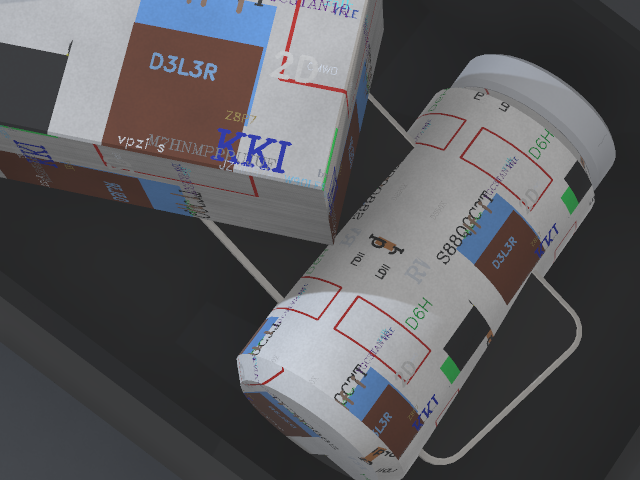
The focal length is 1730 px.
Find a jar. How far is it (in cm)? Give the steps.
Pixel: (428, 268)
Endpoints: (298, 445), (569, 85)
Span in pixels = sqrt((569 - 298)**2 + (445 - 85)**2) = 451 px
True span ~ 15.1 cm
Distance = focal length * true span / span in pixels = 1730 * 15.1 / 451 = 57.9 cm
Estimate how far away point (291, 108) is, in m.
0.505
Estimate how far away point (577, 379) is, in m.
0.620
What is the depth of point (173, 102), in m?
0.507
